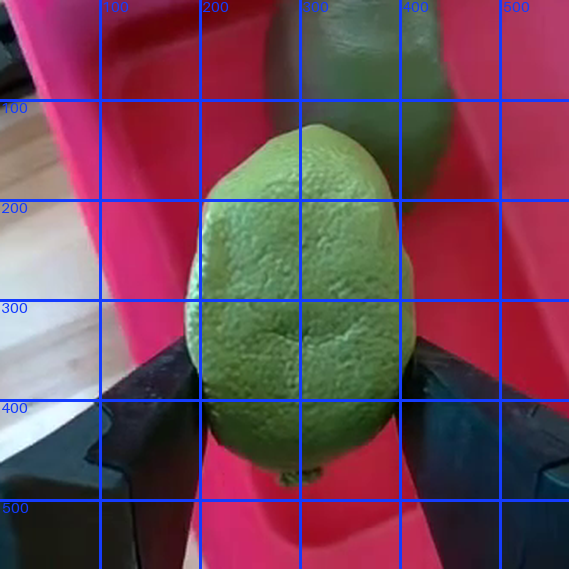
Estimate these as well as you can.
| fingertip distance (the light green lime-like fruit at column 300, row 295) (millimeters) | 26 |
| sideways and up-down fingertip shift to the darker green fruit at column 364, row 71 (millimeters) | right by 17 / up by 54 |
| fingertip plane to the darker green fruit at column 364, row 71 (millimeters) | 49 |
